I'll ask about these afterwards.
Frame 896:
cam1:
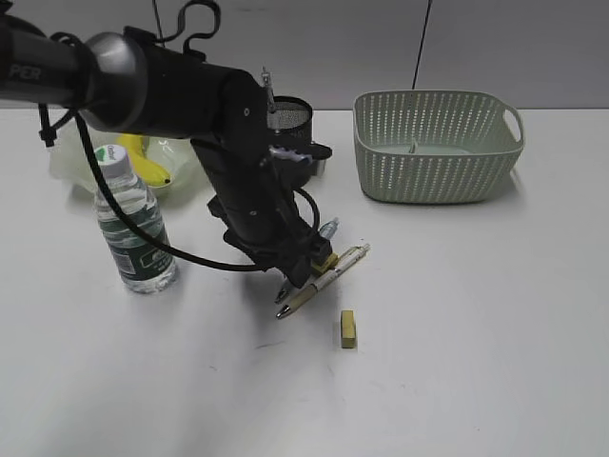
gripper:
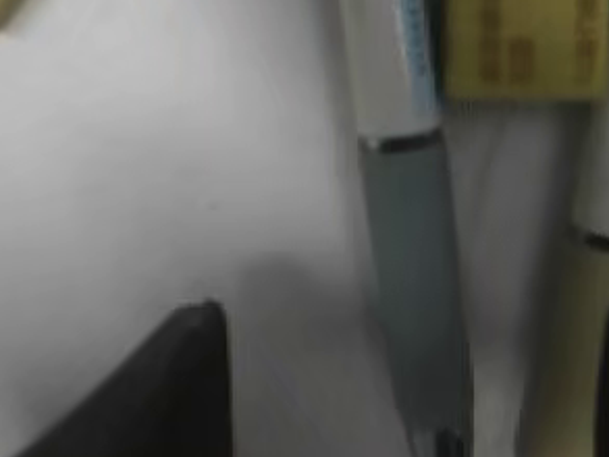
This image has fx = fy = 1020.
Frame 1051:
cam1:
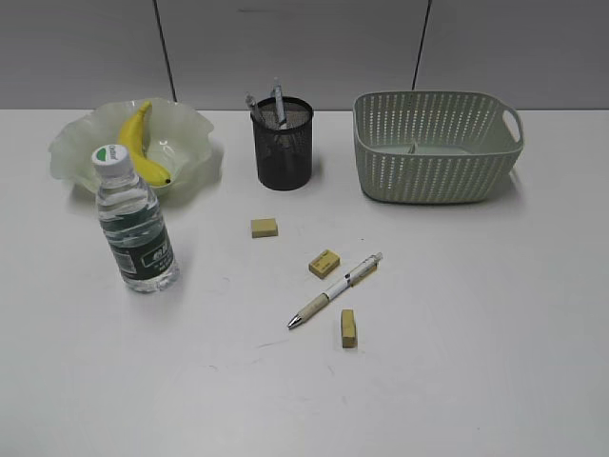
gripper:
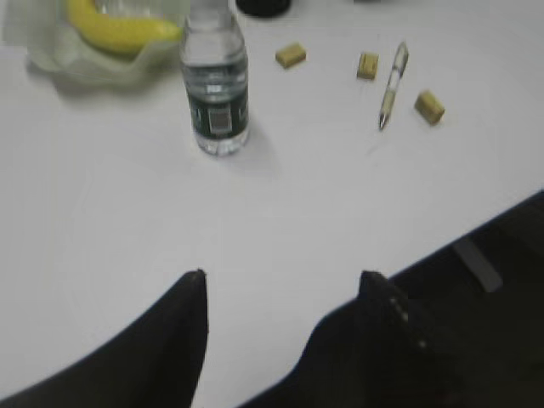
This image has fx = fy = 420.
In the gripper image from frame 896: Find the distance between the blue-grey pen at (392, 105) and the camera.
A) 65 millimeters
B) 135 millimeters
B)
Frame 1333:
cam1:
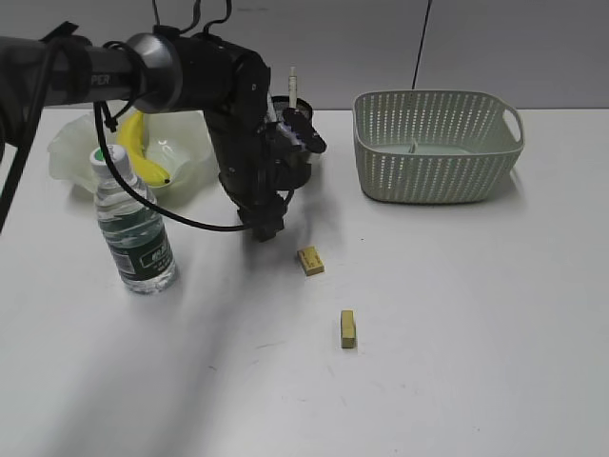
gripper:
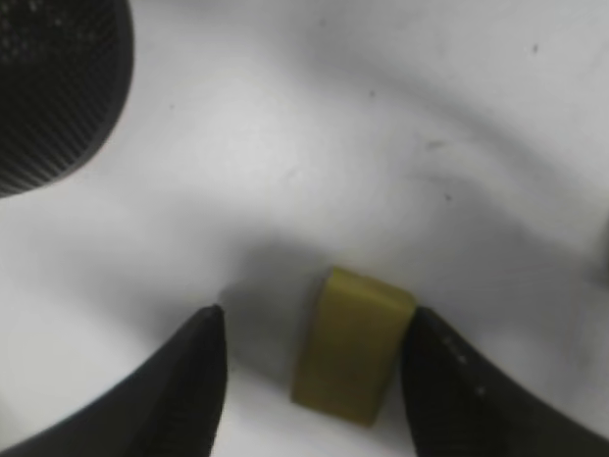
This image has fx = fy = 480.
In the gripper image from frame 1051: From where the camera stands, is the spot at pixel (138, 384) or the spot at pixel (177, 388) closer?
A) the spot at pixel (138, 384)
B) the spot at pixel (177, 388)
A)
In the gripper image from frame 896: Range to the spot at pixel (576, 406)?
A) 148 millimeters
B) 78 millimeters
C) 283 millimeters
A)
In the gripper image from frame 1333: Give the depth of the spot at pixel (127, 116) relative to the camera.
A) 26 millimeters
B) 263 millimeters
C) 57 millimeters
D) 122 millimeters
D)
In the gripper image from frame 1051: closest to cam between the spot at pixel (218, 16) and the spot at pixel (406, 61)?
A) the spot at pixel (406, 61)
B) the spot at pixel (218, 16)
B)
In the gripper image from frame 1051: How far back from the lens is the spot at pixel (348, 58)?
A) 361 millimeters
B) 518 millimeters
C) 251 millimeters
B)
